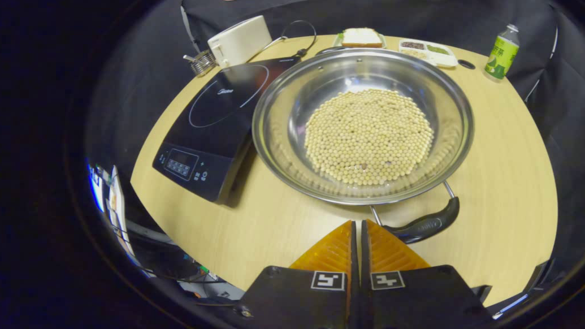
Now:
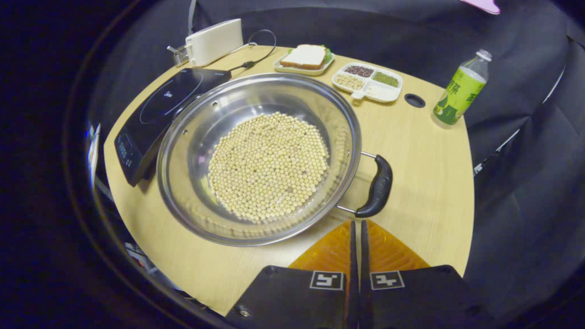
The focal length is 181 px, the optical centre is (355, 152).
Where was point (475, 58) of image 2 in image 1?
[507, 30]
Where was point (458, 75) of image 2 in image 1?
[500, 42]
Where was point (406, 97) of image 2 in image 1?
[459, 62]
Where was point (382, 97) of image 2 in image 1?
[448, 64]
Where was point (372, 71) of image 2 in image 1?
[423, 45]
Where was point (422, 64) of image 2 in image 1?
[450, 35]
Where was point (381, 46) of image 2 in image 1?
[412, 23]
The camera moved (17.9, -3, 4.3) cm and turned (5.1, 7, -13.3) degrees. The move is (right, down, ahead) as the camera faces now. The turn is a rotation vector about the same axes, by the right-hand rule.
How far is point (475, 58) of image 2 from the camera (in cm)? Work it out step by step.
Match in image 1: (507, 30)
Lens distortion: too large to triangulate
Estimated depth ≈ 23.3 cm
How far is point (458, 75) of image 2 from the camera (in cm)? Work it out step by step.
Match in image 1: (500, 42)
Lens distortion: too large to triangulate
Estimated depth ≈ 26.9 cm
